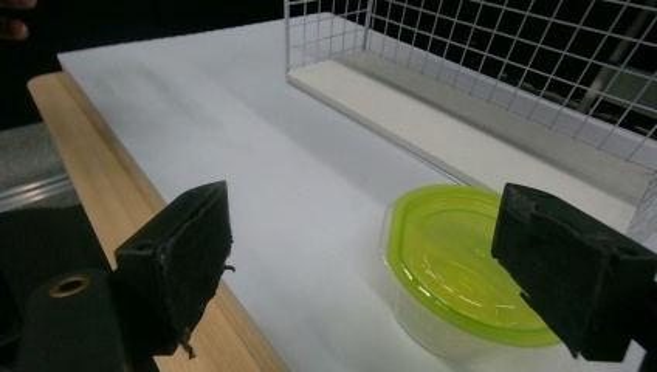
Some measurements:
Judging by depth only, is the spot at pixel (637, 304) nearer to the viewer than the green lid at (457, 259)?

Yep

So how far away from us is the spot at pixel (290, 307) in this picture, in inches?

About 8.4 in

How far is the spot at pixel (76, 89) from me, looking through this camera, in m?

About 0.417 m

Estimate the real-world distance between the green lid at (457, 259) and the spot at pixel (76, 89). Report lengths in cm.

About 47.8 cm

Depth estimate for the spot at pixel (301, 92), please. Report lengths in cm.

About 43.6 cm

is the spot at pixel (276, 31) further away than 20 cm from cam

Yep

